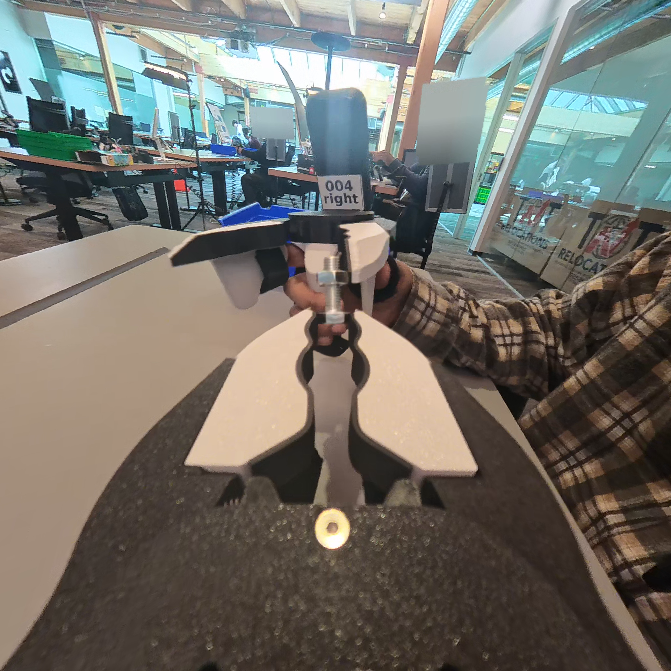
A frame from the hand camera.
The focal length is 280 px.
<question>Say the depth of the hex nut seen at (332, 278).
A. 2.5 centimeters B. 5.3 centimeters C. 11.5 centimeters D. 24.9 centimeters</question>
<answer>C. 11.5 centimeters</answer>
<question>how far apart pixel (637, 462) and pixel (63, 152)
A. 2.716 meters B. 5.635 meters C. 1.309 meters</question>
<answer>A. 2.716 meters</answer>
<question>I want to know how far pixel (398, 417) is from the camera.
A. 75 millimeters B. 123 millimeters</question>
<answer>A. 75 millimeters</answer>
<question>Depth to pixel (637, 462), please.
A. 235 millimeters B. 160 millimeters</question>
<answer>A. 235 millimeters</answer>
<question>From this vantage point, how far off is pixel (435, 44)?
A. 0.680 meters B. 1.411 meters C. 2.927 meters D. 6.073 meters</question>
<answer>C. 2.927 meters</answer>
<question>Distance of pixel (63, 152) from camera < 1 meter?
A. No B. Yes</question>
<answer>A. No</answer>
